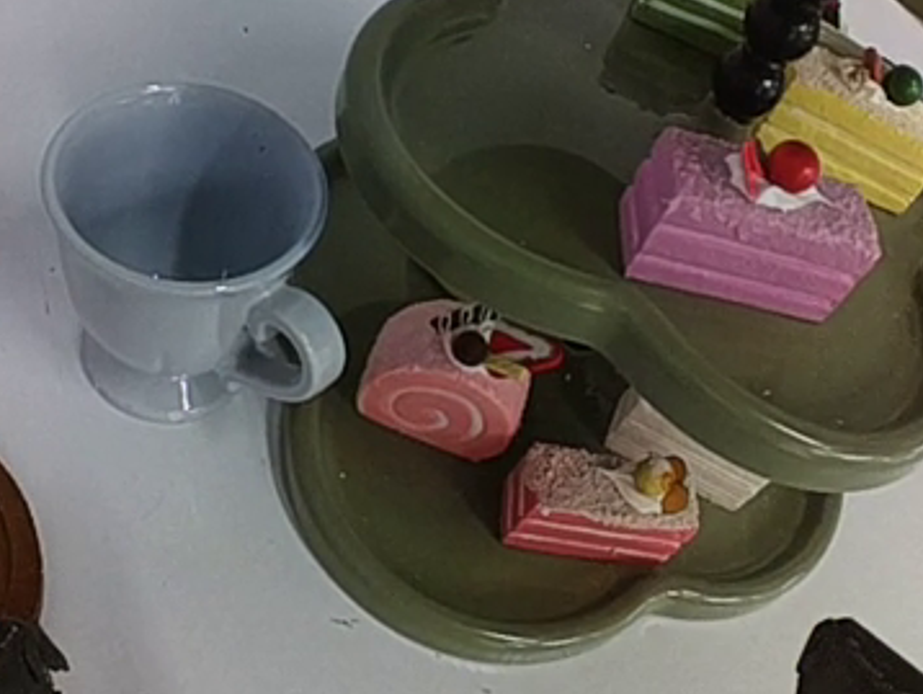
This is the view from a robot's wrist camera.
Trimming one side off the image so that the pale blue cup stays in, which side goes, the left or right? right
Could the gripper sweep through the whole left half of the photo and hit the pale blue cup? yes
